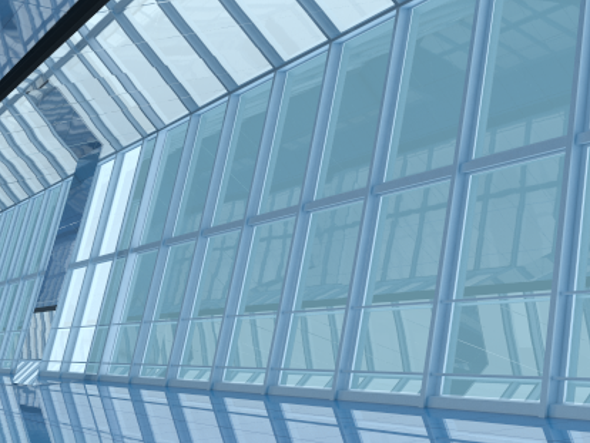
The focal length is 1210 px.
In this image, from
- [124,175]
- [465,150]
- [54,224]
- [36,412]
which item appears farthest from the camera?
[54,224]

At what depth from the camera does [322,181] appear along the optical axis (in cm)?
3788

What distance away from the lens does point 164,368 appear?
3707 centimetres

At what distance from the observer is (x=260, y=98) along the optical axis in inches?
1577

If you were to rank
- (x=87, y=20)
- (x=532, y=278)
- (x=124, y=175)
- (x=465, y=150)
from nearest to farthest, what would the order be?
(x=87, y=20) < (x=465, y=150) < (x=124, y=175) < (x=532, y=278)

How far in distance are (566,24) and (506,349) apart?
42.3 ft

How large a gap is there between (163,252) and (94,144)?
9.80ft

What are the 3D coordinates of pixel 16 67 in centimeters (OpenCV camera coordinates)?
(-305, -166, 1326)

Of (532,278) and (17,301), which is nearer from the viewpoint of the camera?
(17,301)

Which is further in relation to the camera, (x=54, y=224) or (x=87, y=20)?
(x=54, y=224)

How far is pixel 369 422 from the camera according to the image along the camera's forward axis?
11213 mm

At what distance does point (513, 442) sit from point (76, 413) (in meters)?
7.37

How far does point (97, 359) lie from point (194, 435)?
30278 mm

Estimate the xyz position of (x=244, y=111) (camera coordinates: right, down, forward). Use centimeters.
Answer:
(-166, -356, 4003)

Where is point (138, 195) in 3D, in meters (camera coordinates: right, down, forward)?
(-5.32, -0.94, 42.44)

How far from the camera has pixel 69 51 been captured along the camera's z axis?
12281 millimetres

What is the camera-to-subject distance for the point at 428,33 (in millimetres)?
42309

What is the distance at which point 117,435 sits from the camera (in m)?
11.9

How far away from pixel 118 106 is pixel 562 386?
9544 mm

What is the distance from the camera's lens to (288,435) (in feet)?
34.9

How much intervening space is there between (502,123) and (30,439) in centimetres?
3218

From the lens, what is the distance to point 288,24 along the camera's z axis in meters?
14.2

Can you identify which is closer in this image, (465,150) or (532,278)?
(465,150)
